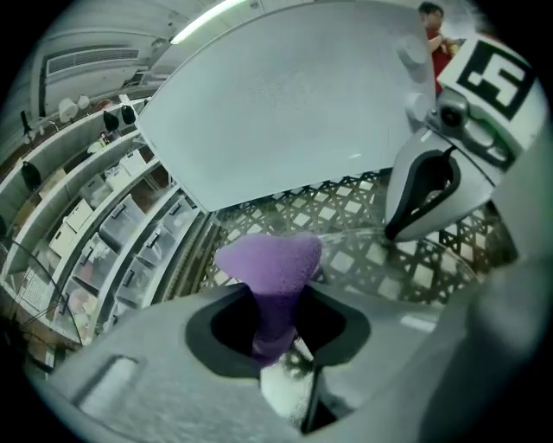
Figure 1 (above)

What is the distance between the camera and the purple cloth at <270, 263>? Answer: 7.6 cm
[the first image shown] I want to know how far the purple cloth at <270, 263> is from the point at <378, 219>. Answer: 16.0 cm
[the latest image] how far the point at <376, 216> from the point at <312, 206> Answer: 9.8 cm
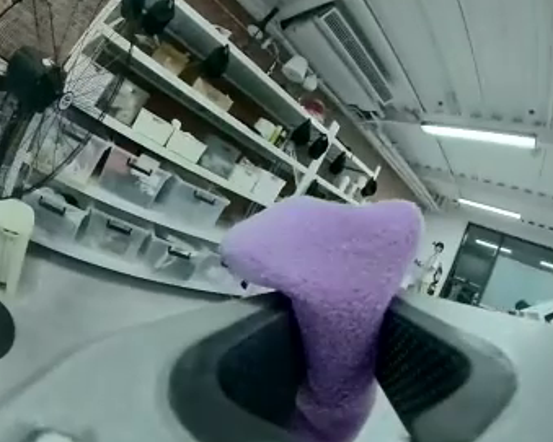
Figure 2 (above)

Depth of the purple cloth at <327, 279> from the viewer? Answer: 7.7 cm
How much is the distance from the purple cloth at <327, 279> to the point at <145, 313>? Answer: 178.7 cm
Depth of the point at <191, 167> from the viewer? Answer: 161.2 cm
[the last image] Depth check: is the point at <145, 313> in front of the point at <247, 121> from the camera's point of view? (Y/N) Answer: Y
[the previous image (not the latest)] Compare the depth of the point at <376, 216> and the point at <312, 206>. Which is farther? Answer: The point at <312, 206>
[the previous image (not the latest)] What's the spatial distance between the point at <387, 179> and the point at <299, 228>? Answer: 18.3 cm
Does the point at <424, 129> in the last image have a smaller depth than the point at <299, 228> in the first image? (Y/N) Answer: N
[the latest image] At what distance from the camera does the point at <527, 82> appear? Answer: 110.7 cm
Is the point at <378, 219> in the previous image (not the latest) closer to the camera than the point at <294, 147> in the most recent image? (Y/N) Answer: Y
